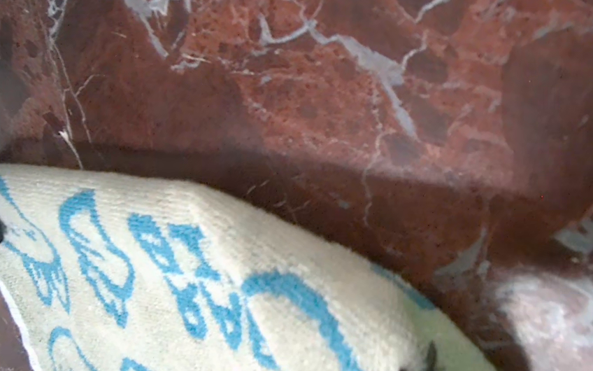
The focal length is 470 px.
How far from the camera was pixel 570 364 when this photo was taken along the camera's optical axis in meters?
0.10

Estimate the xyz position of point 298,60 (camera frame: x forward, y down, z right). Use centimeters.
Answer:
(12.4, -3.1, 0.1)

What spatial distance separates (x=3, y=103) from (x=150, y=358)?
124 millimetres

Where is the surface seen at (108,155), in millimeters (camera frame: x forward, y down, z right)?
(200, -12, -67)

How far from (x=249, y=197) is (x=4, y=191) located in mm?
133

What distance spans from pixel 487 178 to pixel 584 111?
1.01 inches

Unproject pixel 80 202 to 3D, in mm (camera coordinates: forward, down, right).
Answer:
(198, 4, -75)

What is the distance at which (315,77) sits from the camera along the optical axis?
123 millimetres

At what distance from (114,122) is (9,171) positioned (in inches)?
2.78

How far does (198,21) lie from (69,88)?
0.08 metres

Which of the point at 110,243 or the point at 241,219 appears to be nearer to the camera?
the point at 241,219

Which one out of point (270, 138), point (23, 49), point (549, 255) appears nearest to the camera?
point (549, 255)

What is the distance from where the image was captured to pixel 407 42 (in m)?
0.10

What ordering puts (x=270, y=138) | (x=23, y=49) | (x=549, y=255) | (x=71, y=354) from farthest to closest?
(x=71, y=354)
(x=23, y=49)
(x=270, y=138)
(x=549, y=255)

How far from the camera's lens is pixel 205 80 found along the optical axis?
5.94 inches

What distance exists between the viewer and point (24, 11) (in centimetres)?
20.5

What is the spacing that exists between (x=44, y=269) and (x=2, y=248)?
0.107 feet

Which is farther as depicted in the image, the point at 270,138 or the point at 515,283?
the point at 270,138

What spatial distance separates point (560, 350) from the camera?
0.10 m

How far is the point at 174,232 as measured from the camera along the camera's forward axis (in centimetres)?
16.3

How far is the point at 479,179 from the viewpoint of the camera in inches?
3.99

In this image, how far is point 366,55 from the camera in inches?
4.35

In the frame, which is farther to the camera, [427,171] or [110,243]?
[110,243]
